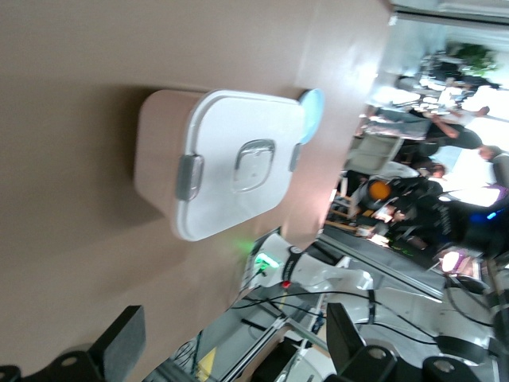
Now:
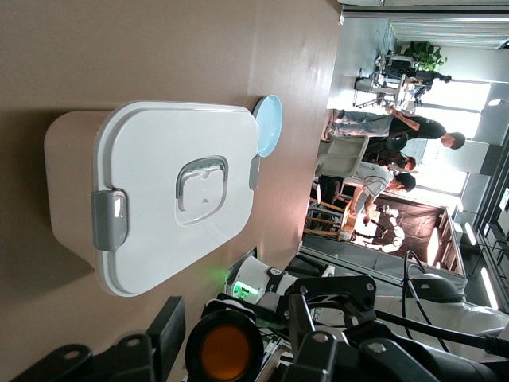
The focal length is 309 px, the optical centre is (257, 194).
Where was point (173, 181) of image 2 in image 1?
[235, 155]
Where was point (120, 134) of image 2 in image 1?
[207, 113]
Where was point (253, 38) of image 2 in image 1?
[307, 35]
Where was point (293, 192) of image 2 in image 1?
[321, 182]
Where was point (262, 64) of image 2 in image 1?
[311, 59]
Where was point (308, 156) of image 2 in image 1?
[340, 149]
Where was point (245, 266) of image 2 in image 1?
[269, 241]
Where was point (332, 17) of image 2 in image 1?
[382, 18]
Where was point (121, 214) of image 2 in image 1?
[197, 175]
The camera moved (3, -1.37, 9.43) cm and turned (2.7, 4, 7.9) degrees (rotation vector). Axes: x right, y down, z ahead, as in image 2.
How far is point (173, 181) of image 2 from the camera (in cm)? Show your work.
In image 1: (235, 155)
Lens distortion: small
Without the rotation = (235, 155) rotated by (-2.7, -4, -7.9) degrees = (209, 174)
Shift in x = 209 - 173 = 36 px
Pixels from centre = 209 - 257 = -48 px
Depth = (focal length · move right - pixels from centre · move ahead) / shift = (309 · 3 - (-48) · 9.43) / 36 = (927 - (-452.64)) / 36 = 1379.64 / 36 = 38.3 cm
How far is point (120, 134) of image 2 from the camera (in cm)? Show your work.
In image 1: (207, 113)
Lens distortion: small
Without the rotation = (207, 113) rotated by (-2.7, -4, -7.9) degrees = (176, 136)
Shift in x = 176 - 120 = 56 px
Pixels from centre = 176 - 257 = -81 px
Depth = (focal length · move right - pixels from centre · move ahead) / shift = (309 · 3 - (-81) · 9.43) / 56 = (927 - (-763.83)) / 56 = 1690.83 / 56 = 30.2 cm
